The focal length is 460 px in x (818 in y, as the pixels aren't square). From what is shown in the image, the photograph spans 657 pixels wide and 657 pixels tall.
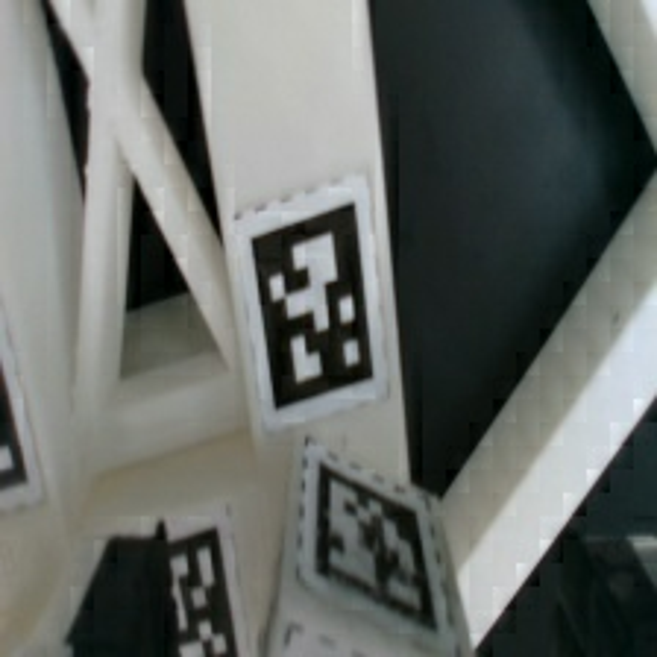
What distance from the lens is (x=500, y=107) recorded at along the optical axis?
178 mm

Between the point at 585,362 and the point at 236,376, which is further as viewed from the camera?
the point at 585,362

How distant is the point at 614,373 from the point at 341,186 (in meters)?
0.131

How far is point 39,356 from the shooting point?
93 millimetres

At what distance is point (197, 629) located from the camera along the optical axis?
0.332 ft

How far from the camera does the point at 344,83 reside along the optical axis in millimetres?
82

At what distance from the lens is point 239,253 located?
0.286 feet

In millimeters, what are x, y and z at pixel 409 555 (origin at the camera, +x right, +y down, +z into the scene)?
(13, 23, 81)

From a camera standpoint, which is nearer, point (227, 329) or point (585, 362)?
point (227, 329)

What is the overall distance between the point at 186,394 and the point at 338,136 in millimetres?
47

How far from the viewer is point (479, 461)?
0.198 metres

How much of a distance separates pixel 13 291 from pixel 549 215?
17.8cm

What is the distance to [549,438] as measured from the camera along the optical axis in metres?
0.172

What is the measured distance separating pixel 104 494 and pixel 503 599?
0.485 ft

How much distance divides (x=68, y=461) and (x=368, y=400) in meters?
0.063

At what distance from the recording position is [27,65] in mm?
95

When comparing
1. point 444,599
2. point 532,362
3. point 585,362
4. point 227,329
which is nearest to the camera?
point 444,599

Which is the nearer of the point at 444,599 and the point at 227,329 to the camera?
the point at 444,599

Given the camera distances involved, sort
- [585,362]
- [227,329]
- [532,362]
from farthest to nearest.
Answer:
[532,362], [585,362], [227,329]

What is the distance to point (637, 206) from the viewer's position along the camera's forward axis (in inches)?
7.28

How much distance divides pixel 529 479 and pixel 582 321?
43mm

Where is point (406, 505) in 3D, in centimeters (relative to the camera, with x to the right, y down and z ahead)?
(1.4, 2.0, 9.1)

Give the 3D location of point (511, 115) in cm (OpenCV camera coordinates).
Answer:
(6.9, -4.5, 17.9)
